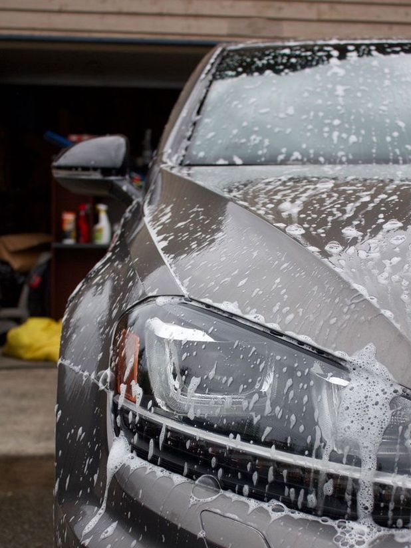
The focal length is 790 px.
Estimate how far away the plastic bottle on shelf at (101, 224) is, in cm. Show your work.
Opposite edges: (103, 203), (101, 245)
Real size ≈ 35.5 cm
Size in pixels = √((103 - 101)² + (245 - 203)²) = 42 px
Depth = focal length · real size / size in pixels = 790 · 35.5 / 42 = 667.7 cm
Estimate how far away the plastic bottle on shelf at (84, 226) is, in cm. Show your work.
Opposite edges: (84, 202), (84, 244)
Real size ≈ 35.5 cm
Size in pixels = 244 - 202 = 42 px
Depth = focal length · real size / size in pixels = 790 · 35.5 / 42 = 667.7 cm
